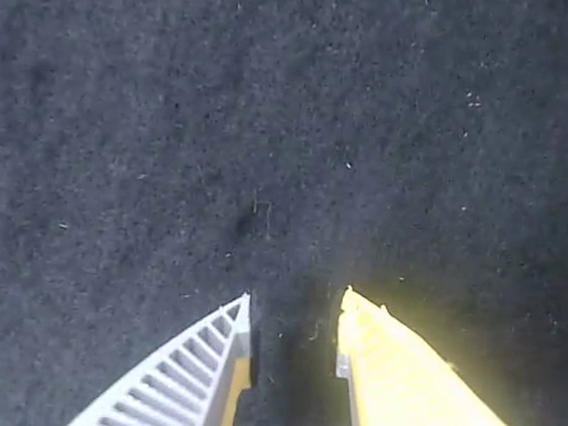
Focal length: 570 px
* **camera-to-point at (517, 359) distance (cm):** 13.4
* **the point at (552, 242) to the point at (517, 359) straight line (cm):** 3.0
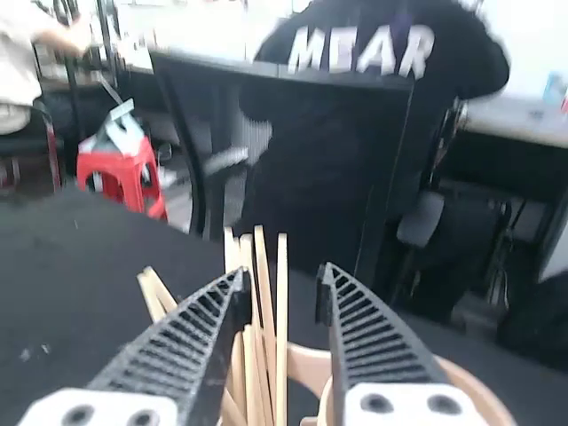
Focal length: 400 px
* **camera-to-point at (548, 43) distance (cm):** 160.9
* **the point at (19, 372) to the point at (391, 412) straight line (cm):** 40.4
